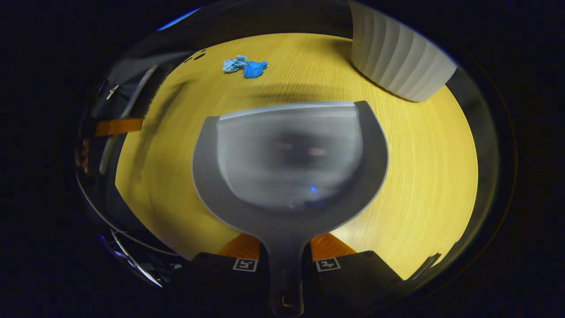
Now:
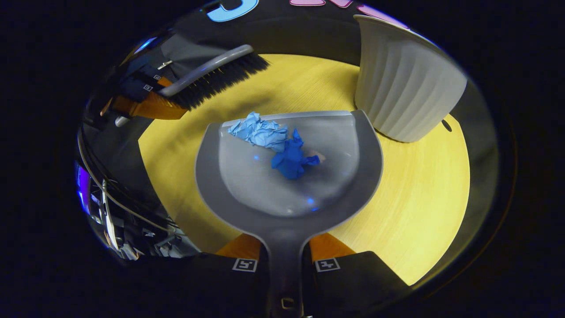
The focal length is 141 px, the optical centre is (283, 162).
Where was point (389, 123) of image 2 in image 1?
[399, 84]
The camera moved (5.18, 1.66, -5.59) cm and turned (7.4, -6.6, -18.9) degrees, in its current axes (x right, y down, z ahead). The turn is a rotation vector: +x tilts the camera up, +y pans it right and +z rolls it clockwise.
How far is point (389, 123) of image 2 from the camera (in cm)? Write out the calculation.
Match in image 1: (399, 84)
Lens distortion: too large to triangulate
Depth: about 16.6 cm
